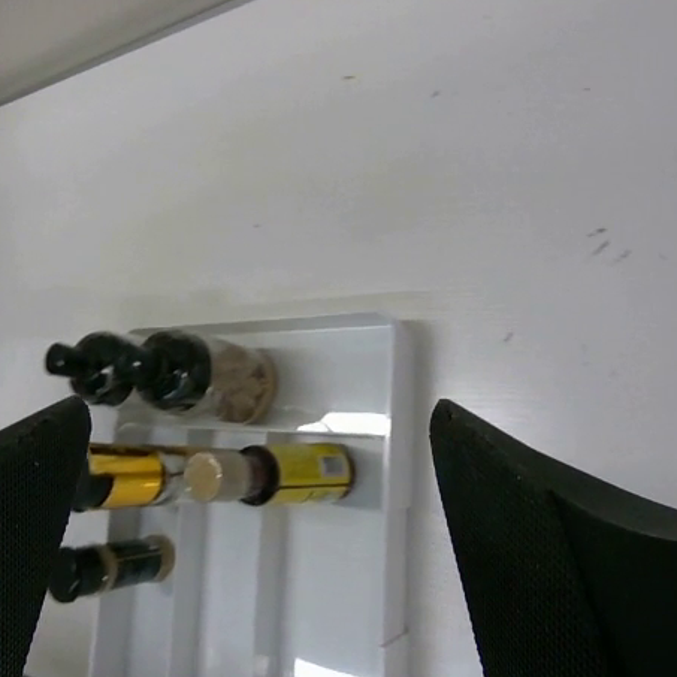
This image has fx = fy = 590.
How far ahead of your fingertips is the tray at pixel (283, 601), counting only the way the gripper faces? About 0.051 metres.
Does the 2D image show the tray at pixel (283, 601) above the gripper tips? No.
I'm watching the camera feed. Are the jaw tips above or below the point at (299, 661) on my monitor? Above.
